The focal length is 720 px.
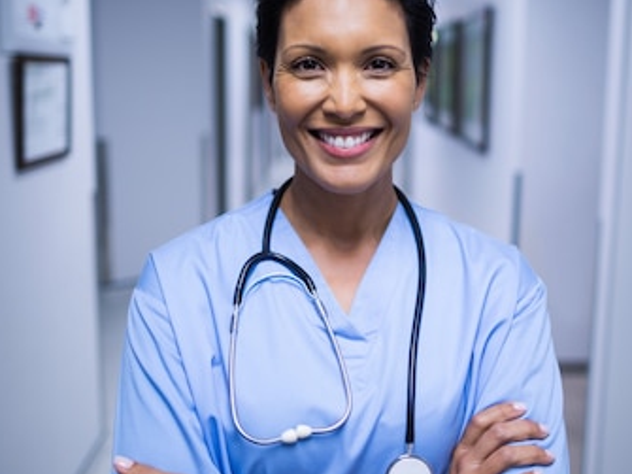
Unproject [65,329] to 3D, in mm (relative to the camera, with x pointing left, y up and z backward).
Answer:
(779, -286, -2322)

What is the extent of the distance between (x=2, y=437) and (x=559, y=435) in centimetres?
148

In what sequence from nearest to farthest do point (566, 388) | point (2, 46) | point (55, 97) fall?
point (2, 46), point (55, 97), point (566, 388)

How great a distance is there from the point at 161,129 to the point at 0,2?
2.80 m

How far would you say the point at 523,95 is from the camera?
3.24m

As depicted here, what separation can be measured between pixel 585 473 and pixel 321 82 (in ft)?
6.17

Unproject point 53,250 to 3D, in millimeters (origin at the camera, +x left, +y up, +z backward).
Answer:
(776, -37, -2204)

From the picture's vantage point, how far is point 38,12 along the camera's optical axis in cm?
202

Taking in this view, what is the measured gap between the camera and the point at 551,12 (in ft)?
10.4

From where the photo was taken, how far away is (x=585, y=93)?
10.7ft

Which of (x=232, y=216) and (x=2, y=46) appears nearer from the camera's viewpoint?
(x=232, y=216)

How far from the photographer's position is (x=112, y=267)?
4.62 meters

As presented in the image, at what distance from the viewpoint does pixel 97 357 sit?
2657 millimetres

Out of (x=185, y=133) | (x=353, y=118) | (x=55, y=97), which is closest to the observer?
(x=353, y=118)

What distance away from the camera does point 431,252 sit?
1.02m

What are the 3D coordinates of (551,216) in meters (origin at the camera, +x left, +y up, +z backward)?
(-1.13, 0.10, -3.36)

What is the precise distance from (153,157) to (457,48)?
219 cm

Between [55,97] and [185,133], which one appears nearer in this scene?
[55,97]

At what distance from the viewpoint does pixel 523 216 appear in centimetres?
335

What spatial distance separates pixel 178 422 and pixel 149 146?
12.7ft

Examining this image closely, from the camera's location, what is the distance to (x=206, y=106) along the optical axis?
4678 mm

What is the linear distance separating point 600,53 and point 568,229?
0.83 metres
